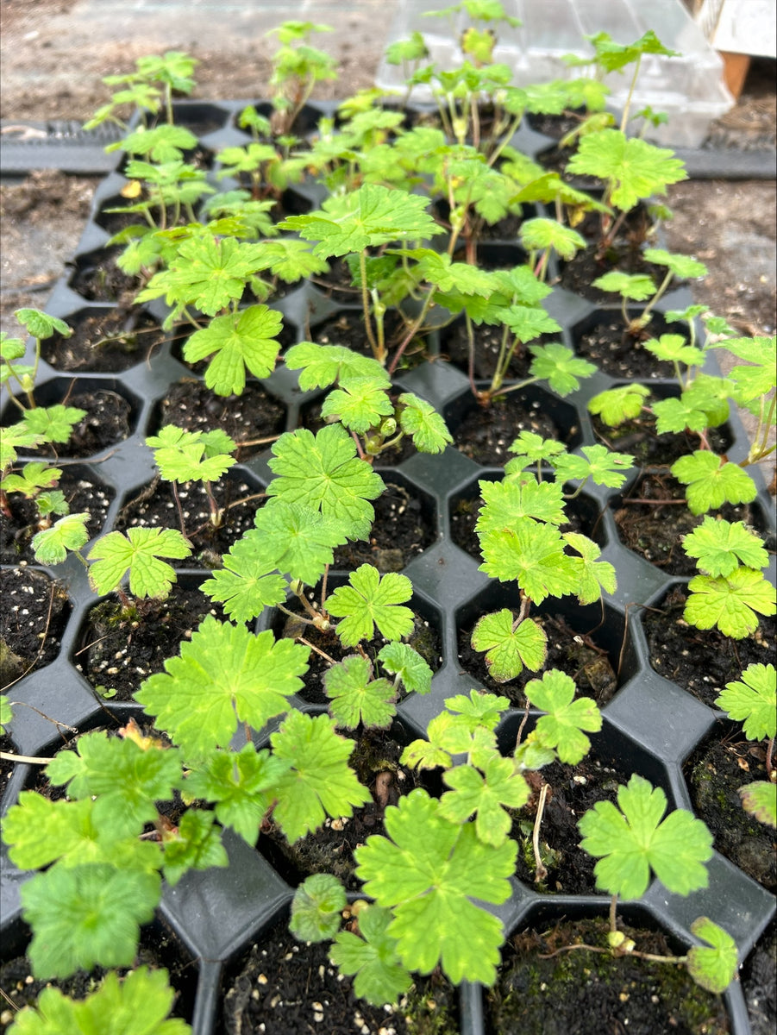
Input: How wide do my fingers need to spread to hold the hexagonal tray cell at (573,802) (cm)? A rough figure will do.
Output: 5
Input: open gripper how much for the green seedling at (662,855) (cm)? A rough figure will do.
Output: 5
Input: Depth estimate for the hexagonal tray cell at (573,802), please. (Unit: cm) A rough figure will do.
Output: 23
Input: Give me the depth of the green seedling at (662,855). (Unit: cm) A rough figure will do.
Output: 20
